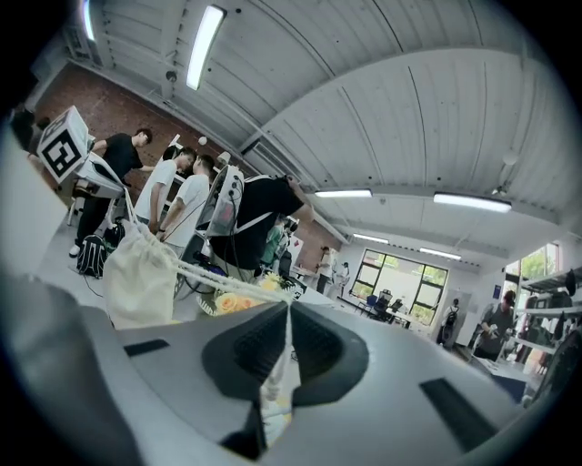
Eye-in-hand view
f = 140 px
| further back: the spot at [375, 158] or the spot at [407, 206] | The spot at [407, 206] |
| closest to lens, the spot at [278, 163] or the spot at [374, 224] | The spot at [278, 163] |
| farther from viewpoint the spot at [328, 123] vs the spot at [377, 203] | The spot at [377, 203] |
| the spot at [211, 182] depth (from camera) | 2.02m |
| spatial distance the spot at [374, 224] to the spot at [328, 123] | 3.44m |
